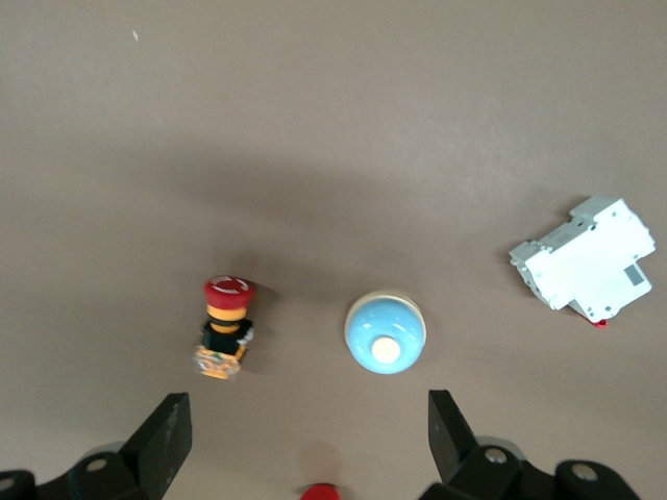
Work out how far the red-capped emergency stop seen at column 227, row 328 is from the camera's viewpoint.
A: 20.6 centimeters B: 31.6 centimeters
B
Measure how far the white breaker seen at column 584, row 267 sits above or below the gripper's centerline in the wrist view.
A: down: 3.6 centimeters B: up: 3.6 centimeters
B
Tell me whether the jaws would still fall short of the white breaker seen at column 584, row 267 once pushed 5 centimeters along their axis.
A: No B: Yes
B
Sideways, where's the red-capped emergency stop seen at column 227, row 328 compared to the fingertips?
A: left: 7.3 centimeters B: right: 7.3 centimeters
A
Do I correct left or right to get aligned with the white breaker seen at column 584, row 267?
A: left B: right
B
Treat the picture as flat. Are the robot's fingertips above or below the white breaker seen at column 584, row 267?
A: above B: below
B
